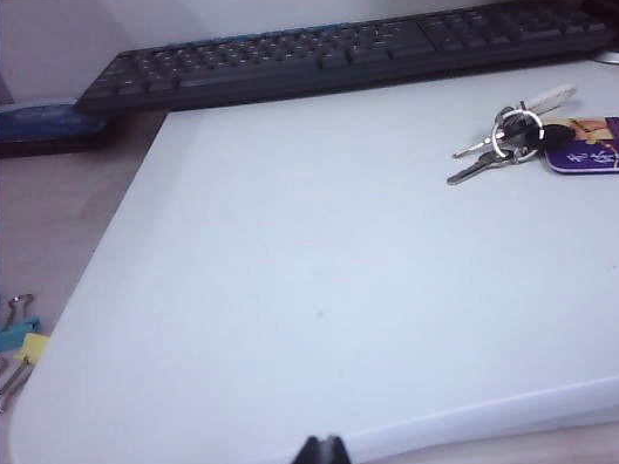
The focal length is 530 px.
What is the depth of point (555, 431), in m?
0.246
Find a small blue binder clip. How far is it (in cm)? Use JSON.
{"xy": [11, 334], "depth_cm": 31.1}
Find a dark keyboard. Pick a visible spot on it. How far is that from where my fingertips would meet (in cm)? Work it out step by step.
Where the fingertips would meet: at (327, 452), depth ≈ 9.5 cm
Dark keyboard: at (245, 68), depth ≈ 44.8 cm
Ahead = object depth - fingertip depth = 44.8 - 9.5 = 35.3 cm
Right of the fingertips ≈ -10.3 cm
Down from the fingertips ≈ -18.2 cm
Distance = √(ahead² + right² + down²) = √(35.3² + (-10.3)² + (-18.2)²) = 41.0 cm
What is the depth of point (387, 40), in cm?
47.1
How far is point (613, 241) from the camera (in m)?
0.266
